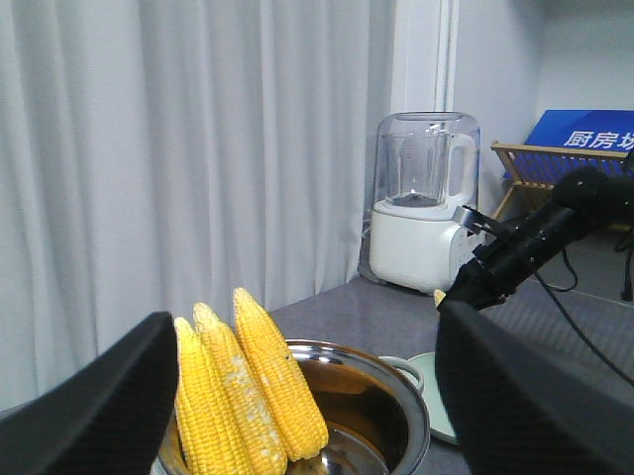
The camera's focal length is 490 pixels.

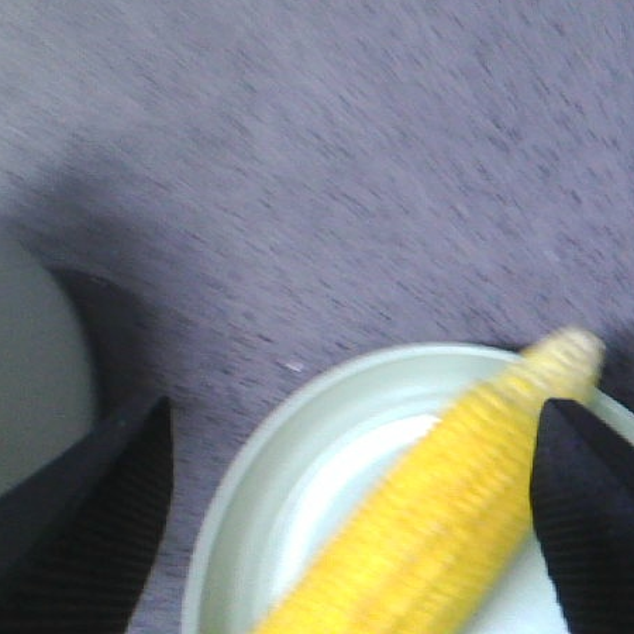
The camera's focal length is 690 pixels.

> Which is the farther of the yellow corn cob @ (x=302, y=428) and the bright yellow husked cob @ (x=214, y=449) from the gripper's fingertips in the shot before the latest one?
yellow corn cob
